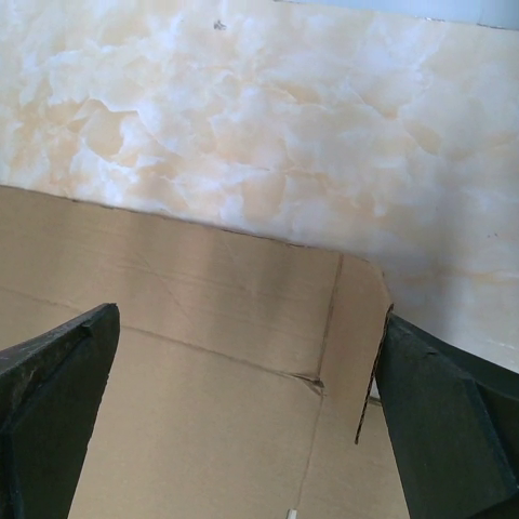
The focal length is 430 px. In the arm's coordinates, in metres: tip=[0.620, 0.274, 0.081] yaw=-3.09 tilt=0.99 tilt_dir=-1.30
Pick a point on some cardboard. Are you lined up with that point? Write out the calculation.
Cardboard: pixel (235, 397)
Spot straight below the gripper: (273, 315)
Offset right in the image ≈ -0.019 m
Offset up in the image ≈ -0.040 m
Image right, in the arm's axes = (cos(yaw), sin(yaw)) = (cos(-3.09), sin(-3.09)) = (-0.999, -0.052)
Image up, in the arm's axes = (-sin(yaw), cos(yaw)) = (0.052, -0.999)
Move = offset right * image right + offset up * image up = -0.019 * (-0.999, -0.052) + (-0.040) * (0.052, -0.999) = (0.017, 0.041) m
Target = tip + move = (0.620, 0.274) + (0.017, 0.041) = (0.637, 0.315) m
Distance to move = sqrt(0.017^2 + 0.041^2) = 0.044 m
Lined up (within 0.02 m)? 0.044 >= 0.02, so no
